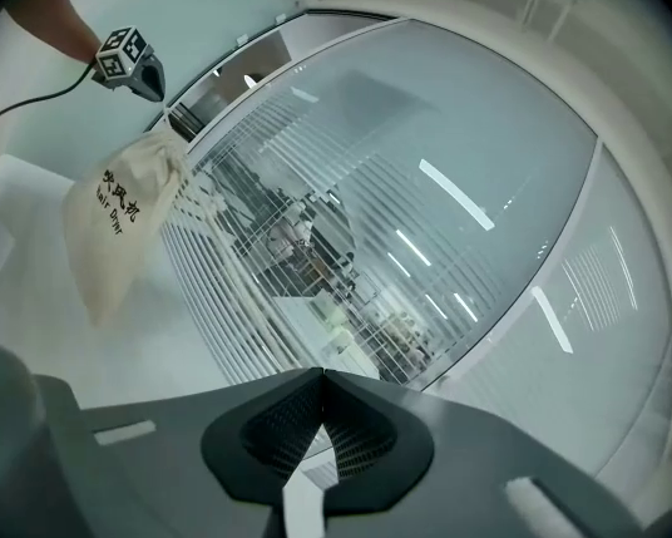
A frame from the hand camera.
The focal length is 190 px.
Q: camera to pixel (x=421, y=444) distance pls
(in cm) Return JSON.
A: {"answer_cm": 4}
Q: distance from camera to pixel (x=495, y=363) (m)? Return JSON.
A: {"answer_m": 0.30}
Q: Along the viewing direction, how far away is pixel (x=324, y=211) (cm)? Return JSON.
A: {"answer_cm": 47}
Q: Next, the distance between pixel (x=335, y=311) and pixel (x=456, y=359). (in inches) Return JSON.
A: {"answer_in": 11}
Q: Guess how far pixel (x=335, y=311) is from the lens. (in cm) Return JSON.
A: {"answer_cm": 42}
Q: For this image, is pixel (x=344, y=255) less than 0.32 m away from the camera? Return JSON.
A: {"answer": false}
